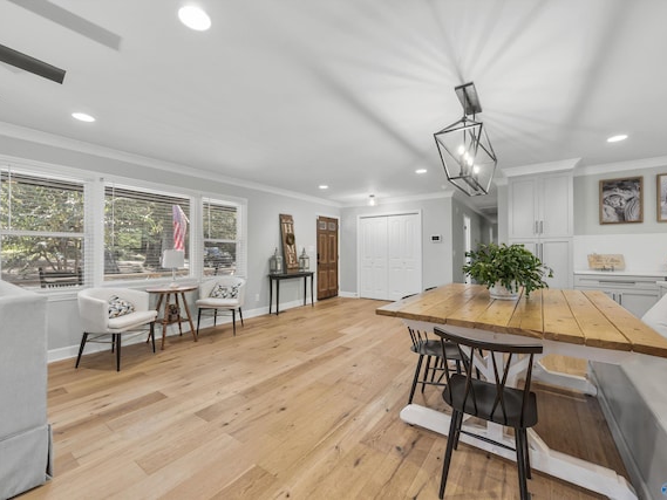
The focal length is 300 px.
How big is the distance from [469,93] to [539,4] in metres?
0.76

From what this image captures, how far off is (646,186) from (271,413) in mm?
5482

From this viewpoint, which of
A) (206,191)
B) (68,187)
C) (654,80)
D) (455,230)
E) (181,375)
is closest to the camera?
(654,80)

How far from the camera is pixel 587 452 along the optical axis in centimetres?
172

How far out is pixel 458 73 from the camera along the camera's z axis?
2041 millimetres

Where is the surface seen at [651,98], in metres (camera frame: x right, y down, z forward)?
(2.56, -1.22, 2.39)

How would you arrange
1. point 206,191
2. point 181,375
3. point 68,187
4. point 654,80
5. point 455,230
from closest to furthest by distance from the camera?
point 654,80, point 181,375, point 68,187, point 206,191, point 455,230

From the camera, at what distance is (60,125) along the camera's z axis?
2.90m

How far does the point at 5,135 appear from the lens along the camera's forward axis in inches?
114

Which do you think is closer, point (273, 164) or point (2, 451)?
point (2, 451)

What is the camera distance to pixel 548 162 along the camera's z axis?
4.17 metres

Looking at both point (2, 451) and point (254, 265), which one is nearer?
point (2, 451)

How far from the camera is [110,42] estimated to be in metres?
1.74

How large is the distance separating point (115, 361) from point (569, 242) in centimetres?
589

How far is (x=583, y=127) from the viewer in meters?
2.95

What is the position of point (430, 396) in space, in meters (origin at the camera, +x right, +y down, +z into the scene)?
(0.78, 1.17, 2.37)

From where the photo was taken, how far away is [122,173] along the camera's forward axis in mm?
3693

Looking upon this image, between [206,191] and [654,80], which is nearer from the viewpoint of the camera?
[654,80]

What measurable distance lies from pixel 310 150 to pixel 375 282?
13.8 ft

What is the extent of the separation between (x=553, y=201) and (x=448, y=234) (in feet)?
6.72

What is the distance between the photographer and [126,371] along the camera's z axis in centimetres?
289

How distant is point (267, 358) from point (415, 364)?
1.56 meters

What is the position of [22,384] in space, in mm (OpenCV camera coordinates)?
(-1560, 677, 1497)
